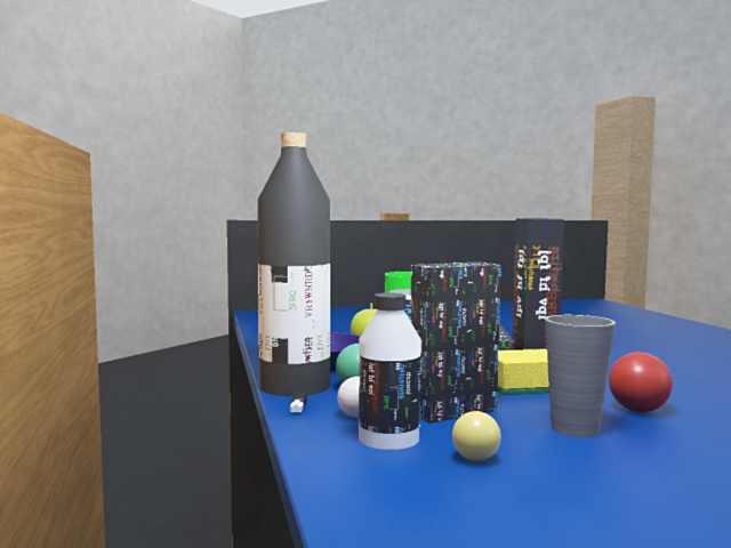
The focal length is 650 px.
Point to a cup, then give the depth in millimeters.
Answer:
(578, 371), 629 millimeters

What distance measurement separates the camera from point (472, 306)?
27.20 inches

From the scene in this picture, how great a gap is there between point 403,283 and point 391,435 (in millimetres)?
449

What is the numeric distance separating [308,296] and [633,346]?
0.591 m

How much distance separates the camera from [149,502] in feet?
7.449

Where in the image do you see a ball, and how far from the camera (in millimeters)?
(476, 436), 562 millimeters

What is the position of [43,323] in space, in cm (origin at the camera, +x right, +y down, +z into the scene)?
(-44.5, 6.9, 90.1)

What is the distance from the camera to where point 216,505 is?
225.6 centimetres

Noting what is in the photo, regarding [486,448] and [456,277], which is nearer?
[486,448]

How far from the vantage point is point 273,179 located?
2.511 feet

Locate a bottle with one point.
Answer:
(390, 377)

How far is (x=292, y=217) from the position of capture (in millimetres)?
750

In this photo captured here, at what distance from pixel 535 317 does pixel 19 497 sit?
0.679 meters

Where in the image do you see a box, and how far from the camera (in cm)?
(457,337), 68.5 cm

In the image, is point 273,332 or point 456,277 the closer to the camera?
point 456,277

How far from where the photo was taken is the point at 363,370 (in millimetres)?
613

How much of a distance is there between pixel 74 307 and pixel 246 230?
39.0cm

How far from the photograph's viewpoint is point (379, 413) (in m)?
0.605

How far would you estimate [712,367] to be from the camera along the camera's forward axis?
3.044 ft

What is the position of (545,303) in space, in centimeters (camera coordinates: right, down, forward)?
(24.4, 3.9, 88.1)

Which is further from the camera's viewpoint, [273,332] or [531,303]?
[531,303]
